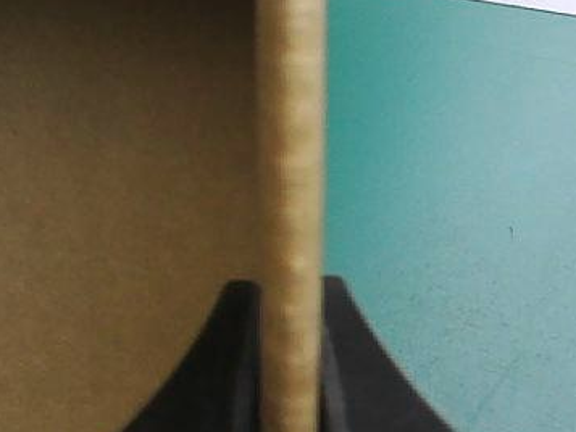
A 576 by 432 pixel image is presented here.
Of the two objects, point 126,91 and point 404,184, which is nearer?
point 126,91

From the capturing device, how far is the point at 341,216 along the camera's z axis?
0.572m

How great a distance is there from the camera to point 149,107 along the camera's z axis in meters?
0.196

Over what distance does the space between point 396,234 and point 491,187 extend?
0.250ft

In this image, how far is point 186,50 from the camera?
195mm

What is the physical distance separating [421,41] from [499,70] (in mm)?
69

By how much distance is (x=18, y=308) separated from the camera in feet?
0.651

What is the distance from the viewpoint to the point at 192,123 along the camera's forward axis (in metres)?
0.196

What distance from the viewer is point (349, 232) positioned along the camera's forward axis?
56.5cm

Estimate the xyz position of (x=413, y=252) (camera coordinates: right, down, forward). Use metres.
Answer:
(0.085, 0.024, 0.549)

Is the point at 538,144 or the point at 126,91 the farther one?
the point at 538,144

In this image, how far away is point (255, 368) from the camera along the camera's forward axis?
94mm

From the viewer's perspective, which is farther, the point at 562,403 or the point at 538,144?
the point at 538,144

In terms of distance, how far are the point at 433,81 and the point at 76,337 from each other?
480mm

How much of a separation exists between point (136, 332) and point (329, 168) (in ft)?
1.346

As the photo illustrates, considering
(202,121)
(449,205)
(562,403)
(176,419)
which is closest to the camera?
(176,419)

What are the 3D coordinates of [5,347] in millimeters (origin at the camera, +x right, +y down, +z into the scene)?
(-69, 32, 199)

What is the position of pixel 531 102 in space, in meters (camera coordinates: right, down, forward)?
(0.184, -0.086, 0.601)

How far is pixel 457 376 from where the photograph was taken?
499mm

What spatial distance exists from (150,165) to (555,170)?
43.2 centimetres

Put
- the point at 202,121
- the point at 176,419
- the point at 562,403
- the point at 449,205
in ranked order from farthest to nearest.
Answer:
the point at 449,205, the point at 562,403, the point at 202,121, the point at 176,419

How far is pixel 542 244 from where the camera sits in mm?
538
